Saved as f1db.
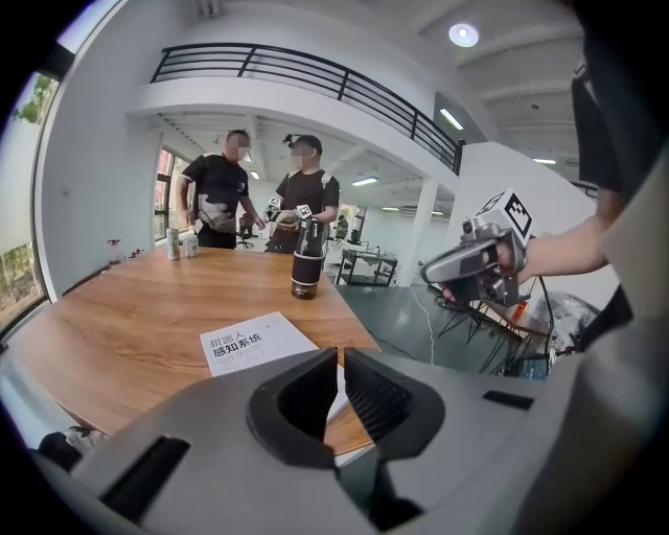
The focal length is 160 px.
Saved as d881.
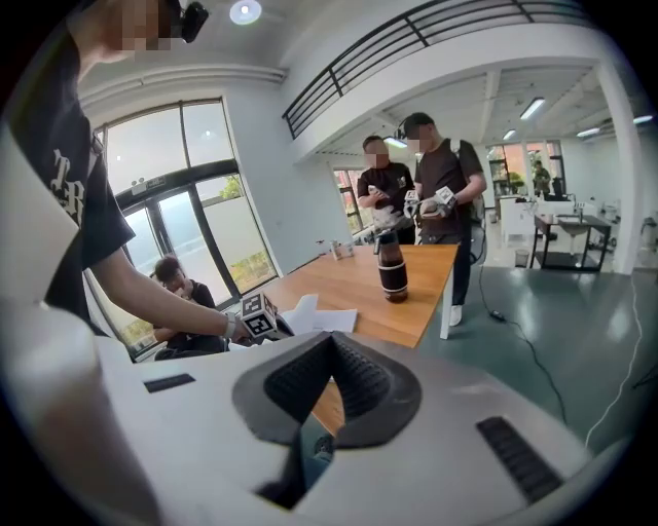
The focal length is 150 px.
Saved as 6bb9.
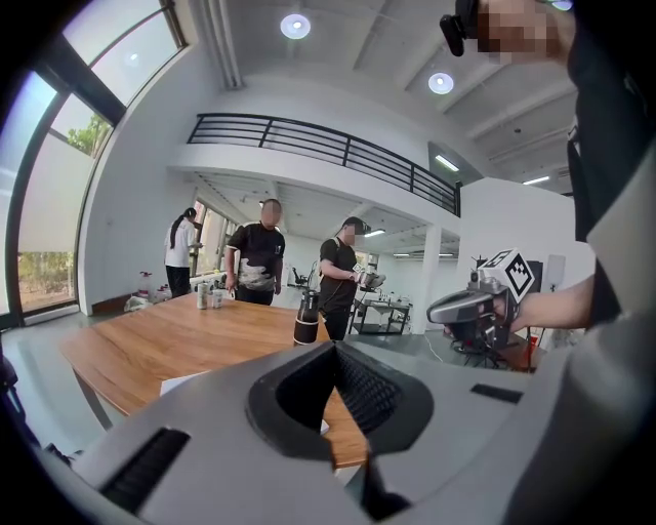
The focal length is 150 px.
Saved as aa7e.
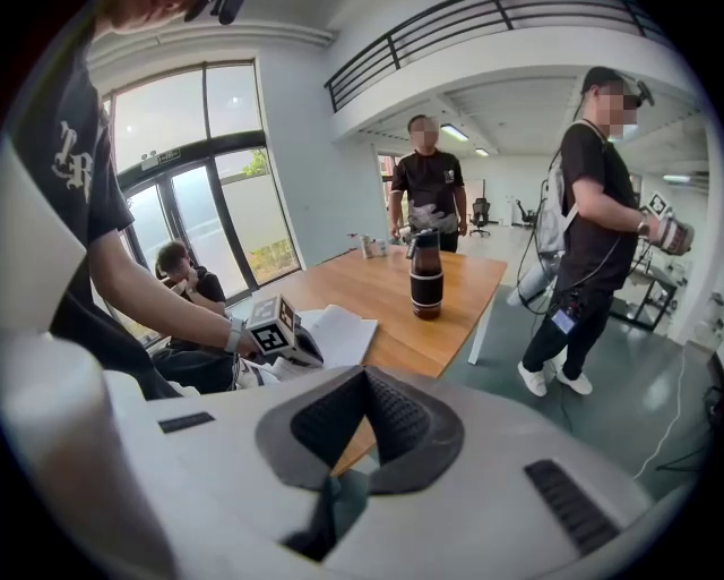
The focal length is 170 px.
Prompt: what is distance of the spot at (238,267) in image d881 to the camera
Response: 2.88 m or so.

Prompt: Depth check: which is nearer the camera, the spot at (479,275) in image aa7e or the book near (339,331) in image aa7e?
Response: That would be the book near (339,331) in image aa7e.

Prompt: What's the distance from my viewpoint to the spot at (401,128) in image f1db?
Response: 2.17 m from the camera.

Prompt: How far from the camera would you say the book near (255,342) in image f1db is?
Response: I'd say 0.27 m.

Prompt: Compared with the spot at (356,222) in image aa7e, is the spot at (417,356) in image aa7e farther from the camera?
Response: No

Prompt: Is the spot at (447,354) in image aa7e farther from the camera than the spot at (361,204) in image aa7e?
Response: No

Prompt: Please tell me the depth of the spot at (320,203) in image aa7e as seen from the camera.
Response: Roughly 2.98 m from the viewpoint.

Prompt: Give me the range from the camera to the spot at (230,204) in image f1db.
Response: Around 1.01 m.

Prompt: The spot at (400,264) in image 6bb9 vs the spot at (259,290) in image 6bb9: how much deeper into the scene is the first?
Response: The spot at (400,264) in image 6bb9 is 4.59 m farther back.

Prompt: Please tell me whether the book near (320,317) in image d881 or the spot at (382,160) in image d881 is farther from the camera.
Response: The spot at (382,160) in image d881 lies farther out.

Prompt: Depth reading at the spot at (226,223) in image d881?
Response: The spot at (226,223) in image d881 sits about 2.69 m away.

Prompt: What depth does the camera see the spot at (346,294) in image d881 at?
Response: The camera is 0.67 m from the spot at (346,294) in image d881.

